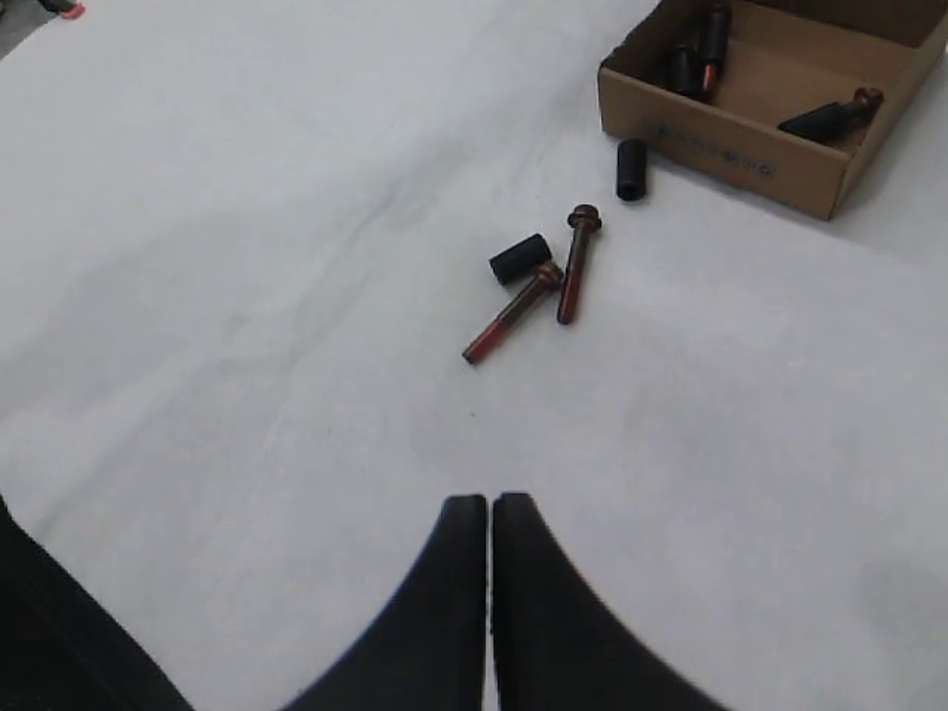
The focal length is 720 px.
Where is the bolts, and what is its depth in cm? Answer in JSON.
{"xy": [510, 314], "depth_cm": 40.6}
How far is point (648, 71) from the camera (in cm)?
47.3
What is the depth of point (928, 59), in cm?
41.4
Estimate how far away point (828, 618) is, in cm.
31.6
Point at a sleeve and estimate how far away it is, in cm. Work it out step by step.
Position in the image: (520, 258)
Edges: (494, 275), (547, 246)
Span in the image = √((547 - 494)² + (275 - 246)²) = 60 px
Actual span ≈ 3.5 cm
Depth = focal length × actual span / span in the image = 720 × 3.5 / 60 = 42.0 cm
